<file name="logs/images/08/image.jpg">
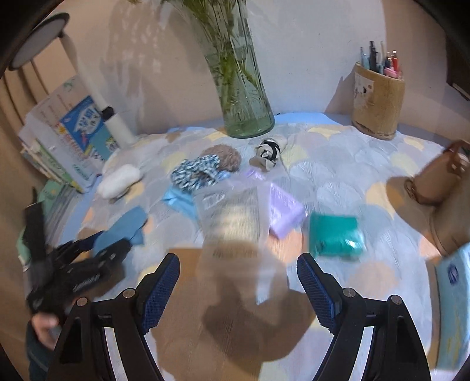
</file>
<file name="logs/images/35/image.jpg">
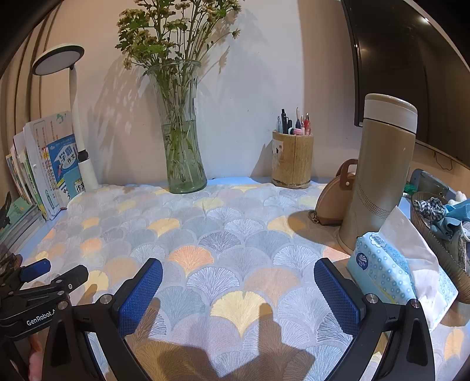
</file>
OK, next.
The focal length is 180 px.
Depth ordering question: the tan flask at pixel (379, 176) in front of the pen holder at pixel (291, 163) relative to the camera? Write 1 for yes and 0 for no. 1
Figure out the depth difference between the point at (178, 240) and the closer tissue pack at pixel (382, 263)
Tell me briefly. About 5.0 inches.
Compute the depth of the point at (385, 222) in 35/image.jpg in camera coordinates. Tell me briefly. 5.4 inches, roughly.
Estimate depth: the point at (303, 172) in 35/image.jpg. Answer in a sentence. I'd estimate 14.4 inches.
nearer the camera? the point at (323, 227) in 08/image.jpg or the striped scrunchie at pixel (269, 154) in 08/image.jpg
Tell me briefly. Going with the point at (323, 227) in 08/image.jpg.
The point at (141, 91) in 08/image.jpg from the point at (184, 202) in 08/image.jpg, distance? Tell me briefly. Roughly 13.5 inches.
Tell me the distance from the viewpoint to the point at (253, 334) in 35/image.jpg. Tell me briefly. Close to 5.2 inches.
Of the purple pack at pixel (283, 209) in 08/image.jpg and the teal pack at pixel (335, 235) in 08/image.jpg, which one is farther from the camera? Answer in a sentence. The purple pack is the farther one.
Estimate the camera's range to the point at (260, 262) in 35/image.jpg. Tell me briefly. 8.3 inches from the camera.
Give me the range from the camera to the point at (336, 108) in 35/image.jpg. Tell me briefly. 14.2 inches.
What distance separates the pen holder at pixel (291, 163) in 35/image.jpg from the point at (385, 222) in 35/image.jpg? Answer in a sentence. That's roughly 9.7 inches.
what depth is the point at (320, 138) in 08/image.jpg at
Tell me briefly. About 9.8 inches from the camera.
